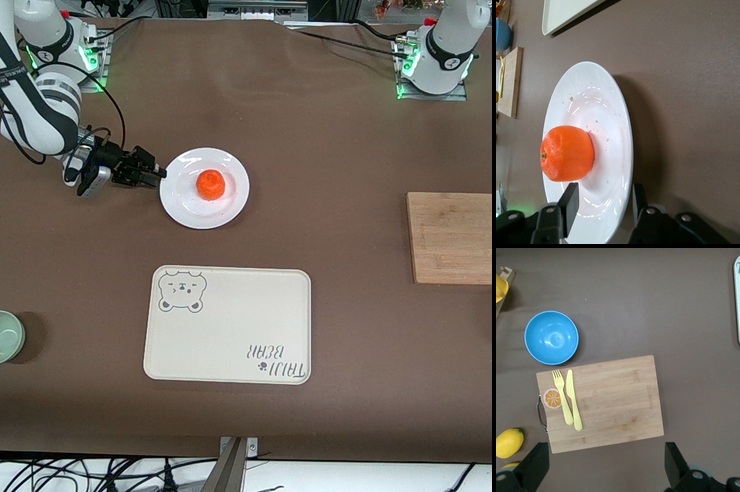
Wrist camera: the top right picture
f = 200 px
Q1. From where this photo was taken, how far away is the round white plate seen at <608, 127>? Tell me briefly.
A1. About 23.8 centimeters from the camera.

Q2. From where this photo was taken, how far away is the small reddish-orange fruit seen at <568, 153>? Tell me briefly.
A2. About 22.8 centimeters from the camera.

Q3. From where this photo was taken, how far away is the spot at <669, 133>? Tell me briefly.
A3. About 17.7 centimeters from the camera.

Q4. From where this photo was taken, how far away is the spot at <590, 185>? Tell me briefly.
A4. About 26.4 centimeters from the camera.

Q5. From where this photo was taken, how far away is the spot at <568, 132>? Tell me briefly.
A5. About 24.2 centimeters from the camera.

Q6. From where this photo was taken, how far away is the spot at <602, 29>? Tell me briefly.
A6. About 27.8 centimeters from the camera.

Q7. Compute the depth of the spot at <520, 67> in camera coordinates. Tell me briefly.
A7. 65.7 centimeters or so.

